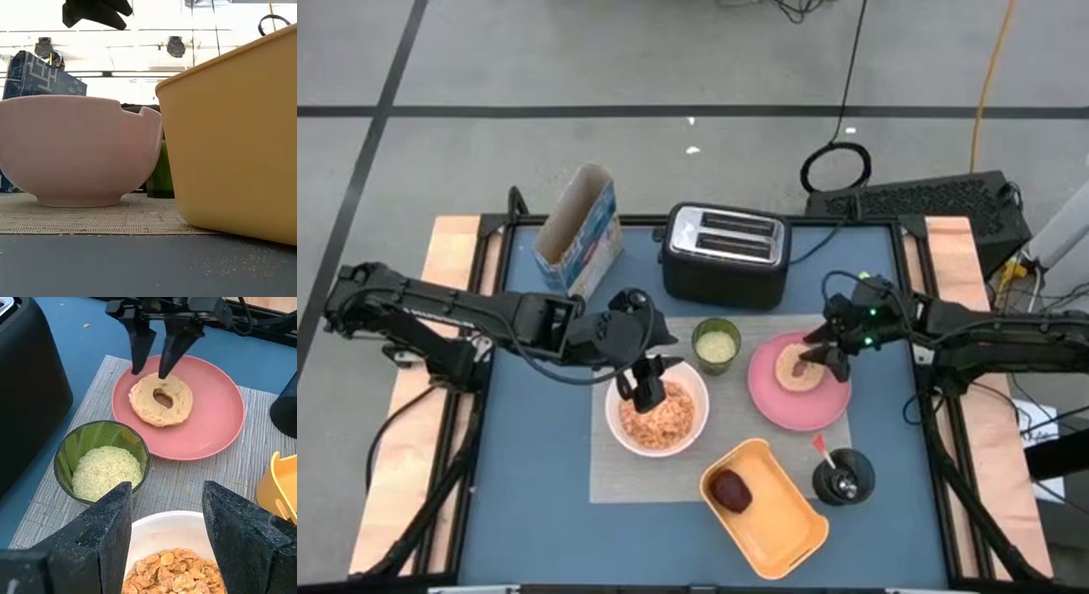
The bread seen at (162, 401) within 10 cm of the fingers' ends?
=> no
